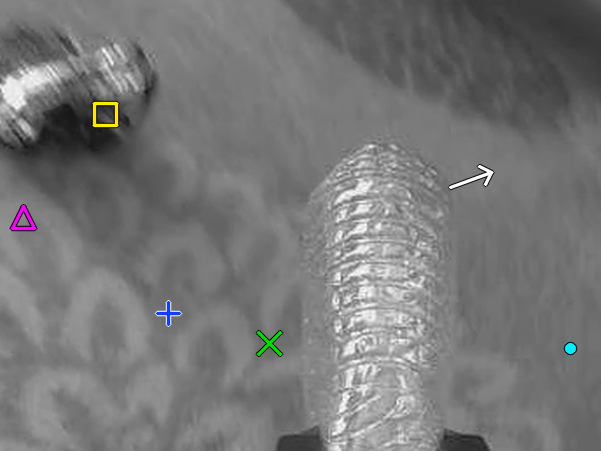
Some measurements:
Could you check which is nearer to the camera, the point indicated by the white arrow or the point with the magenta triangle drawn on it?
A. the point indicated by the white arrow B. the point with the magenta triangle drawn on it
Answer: B.
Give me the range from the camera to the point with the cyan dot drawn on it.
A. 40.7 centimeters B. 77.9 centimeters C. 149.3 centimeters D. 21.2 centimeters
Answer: A.
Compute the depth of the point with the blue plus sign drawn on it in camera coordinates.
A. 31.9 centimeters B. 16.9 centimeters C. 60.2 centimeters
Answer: A.
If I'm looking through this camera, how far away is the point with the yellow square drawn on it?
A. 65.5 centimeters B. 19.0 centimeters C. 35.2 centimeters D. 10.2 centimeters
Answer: C.
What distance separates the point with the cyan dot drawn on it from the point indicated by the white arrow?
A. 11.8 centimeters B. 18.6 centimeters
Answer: B.
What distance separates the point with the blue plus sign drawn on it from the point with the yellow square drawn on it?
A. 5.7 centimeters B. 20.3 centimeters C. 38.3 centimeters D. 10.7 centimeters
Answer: D.
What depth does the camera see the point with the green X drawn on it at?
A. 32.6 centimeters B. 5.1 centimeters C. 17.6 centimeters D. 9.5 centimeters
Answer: A.
